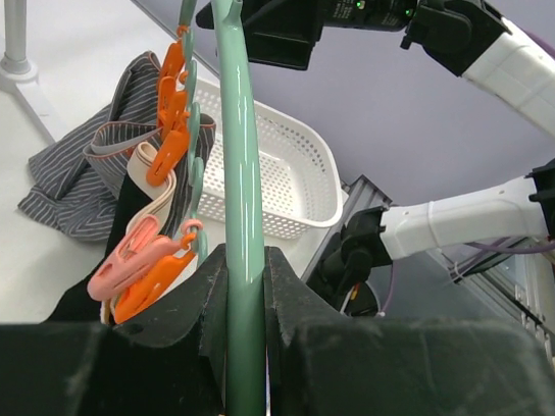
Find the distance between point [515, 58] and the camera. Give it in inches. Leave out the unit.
15
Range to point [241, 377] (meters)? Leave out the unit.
0.10
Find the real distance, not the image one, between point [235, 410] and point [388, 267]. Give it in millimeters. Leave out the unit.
725
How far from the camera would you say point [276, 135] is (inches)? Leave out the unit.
30
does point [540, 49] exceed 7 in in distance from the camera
Yes
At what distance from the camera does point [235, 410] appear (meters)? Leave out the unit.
0.10
